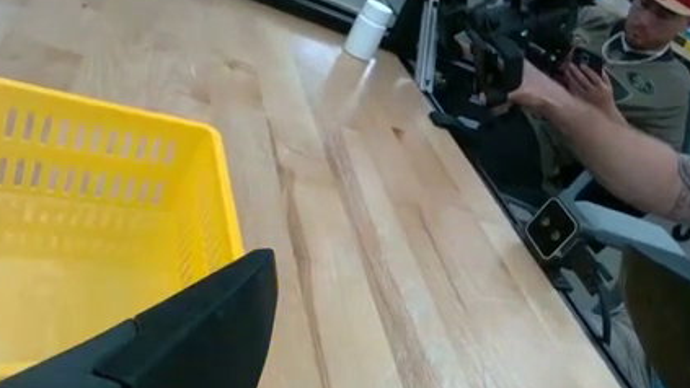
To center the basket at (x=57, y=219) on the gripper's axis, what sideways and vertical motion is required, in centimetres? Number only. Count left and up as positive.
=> [18.0, -5.7]
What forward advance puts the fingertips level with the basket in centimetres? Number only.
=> 14.0
